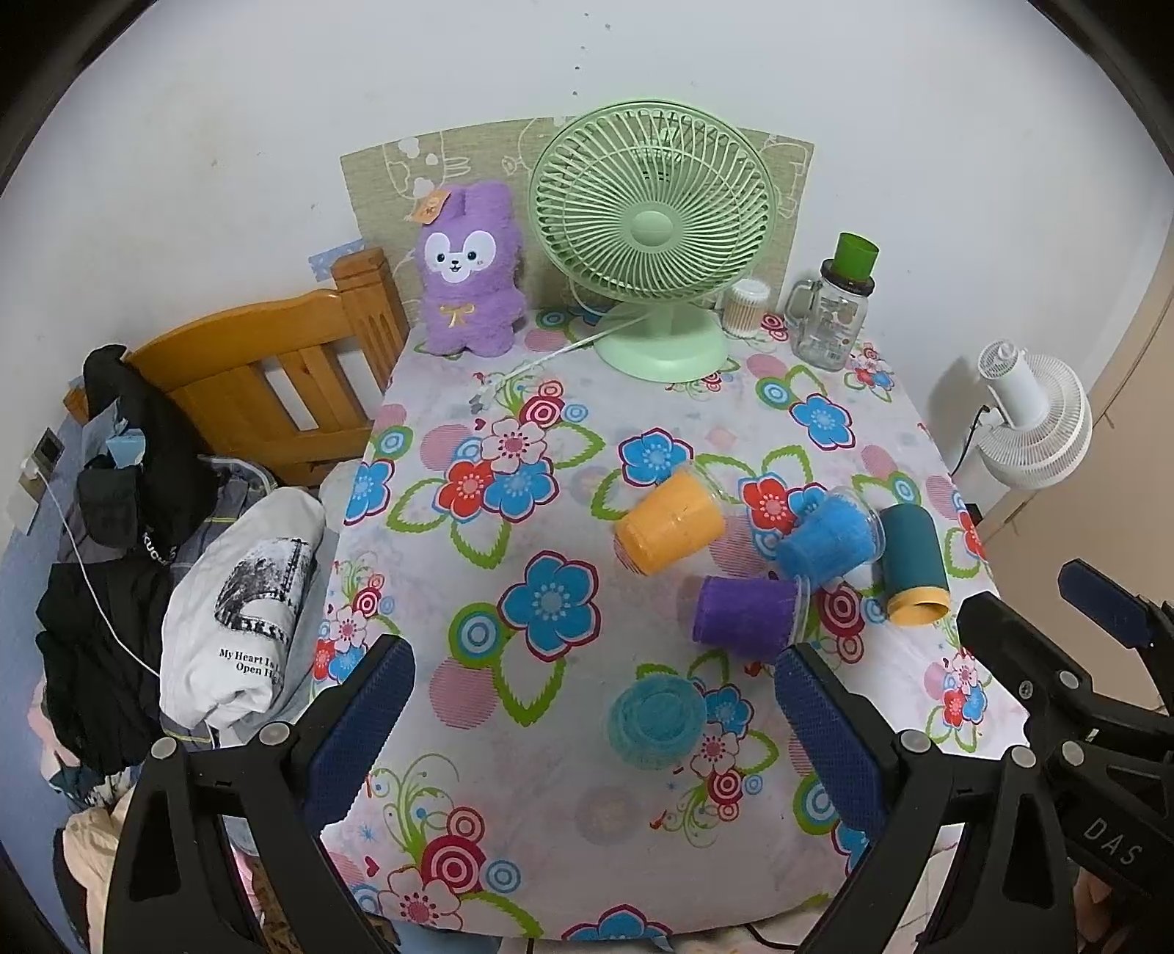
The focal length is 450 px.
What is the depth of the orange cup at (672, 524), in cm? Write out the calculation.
Real size ≈ 6.0 cm
Opposite edges: (648, 495), (695, 551)
Size in the image = √((695 − 648)² + (551 − 495)²) = 73 px
Distance = focal length × real size ÷ size in the image = 450 × 6.0 ÷ 73 = 37.0 cm
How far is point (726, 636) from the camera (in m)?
0.31
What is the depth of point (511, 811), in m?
0.28
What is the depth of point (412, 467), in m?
0.46
